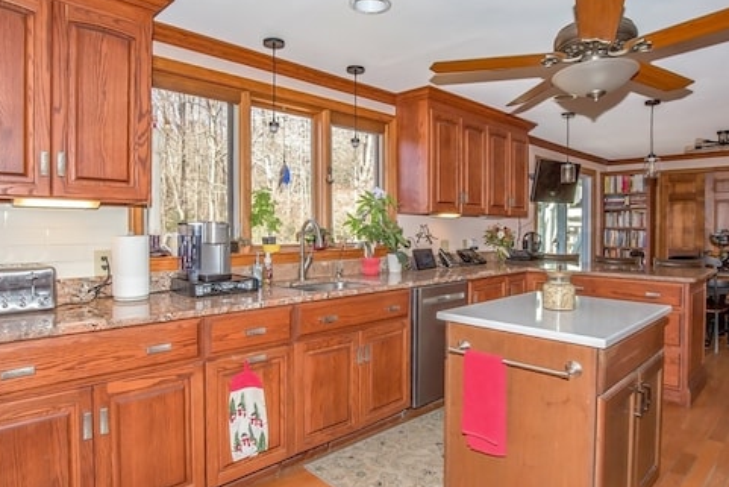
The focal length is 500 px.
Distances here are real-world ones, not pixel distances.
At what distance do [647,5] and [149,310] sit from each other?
2671 mm

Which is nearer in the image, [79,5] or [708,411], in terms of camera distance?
[79,5]

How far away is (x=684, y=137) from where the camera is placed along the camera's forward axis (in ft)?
18.1

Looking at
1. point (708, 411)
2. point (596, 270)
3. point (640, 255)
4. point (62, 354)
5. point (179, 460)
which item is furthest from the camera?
point (640, 255)

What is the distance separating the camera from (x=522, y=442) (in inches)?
74.1

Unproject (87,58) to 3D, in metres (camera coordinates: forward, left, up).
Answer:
(2.19, 1.20, 0.81)

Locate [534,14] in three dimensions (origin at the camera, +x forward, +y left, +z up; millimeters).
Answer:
(2441, -847, 1141)

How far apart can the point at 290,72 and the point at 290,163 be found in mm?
610

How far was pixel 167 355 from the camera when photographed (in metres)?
2.12

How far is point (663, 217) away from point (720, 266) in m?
1.76

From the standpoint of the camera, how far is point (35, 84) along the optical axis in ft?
6.73

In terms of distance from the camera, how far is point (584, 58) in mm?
1971

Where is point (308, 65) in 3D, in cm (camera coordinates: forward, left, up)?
(334, 37, 119)

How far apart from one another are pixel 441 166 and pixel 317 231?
1275 millimetres

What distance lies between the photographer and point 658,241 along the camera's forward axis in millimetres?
7067

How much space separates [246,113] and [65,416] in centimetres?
197

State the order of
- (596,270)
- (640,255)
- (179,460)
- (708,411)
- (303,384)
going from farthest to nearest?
1. (640,255)
2. (596,270)
3. (708,411)
4. (303,384)
5. (179,460)

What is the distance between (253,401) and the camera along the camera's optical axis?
242cm

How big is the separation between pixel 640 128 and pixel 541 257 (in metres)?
1.66

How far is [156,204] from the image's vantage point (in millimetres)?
2824

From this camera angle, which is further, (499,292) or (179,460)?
(499,292)

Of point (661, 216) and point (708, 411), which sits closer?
point (708, 411)

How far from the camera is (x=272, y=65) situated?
3.21m
